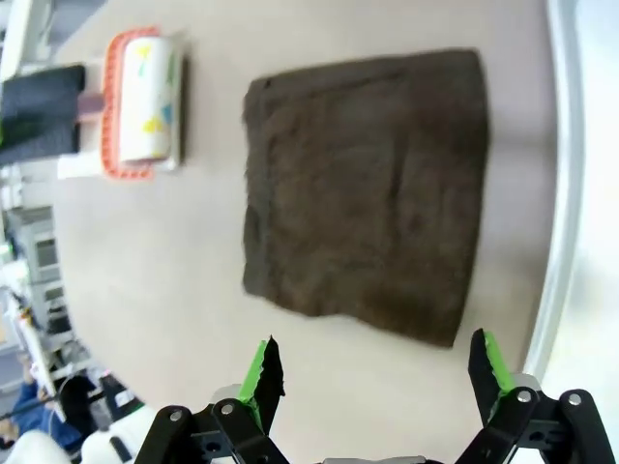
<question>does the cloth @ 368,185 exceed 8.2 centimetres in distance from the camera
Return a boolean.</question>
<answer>true</answer>
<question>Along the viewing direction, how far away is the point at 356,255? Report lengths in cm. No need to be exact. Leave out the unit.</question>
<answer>21</answer>
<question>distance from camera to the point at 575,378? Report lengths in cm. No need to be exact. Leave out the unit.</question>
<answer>15</answer>
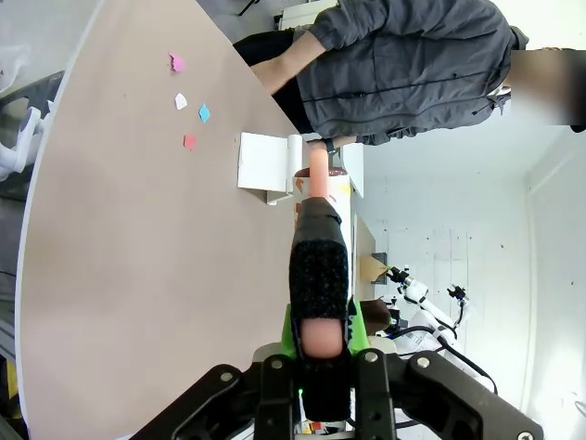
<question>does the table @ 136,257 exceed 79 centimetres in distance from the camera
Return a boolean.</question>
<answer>false</answer>
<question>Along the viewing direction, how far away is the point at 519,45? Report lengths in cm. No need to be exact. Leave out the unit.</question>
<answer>67</answer>
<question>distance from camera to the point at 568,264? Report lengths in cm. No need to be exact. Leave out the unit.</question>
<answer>248</answer>
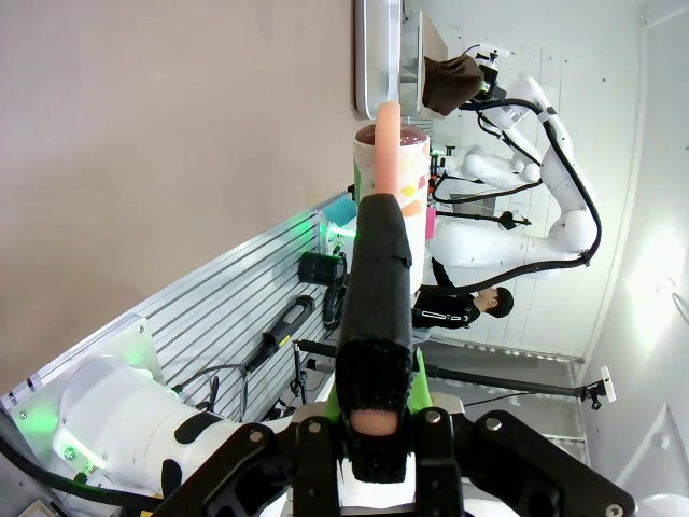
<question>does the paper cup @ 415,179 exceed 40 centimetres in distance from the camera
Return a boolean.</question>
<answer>false</answer>
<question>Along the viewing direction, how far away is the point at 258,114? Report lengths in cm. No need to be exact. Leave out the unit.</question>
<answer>44</answer>
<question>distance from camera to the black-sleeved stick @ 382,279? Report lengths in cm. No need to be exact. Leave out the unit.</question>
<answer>11</answer>
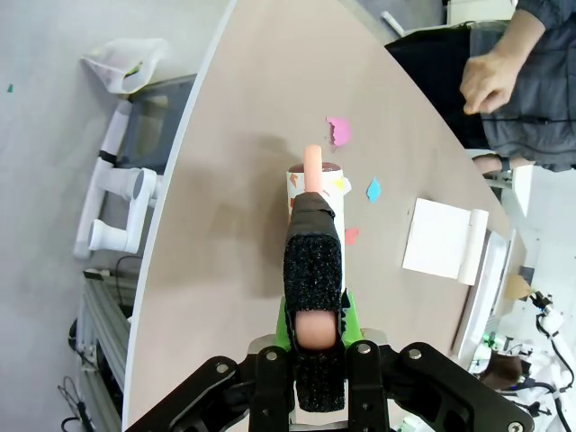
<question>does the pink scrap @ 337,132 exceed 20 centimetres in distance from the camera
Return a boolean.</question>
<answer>true</answer>
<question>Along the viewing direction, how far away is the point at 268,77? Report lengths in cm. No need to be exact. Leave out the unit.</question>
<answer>24</answer>
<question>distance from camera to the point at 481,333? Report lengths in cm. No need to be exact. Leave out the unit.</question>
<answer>96</answer>
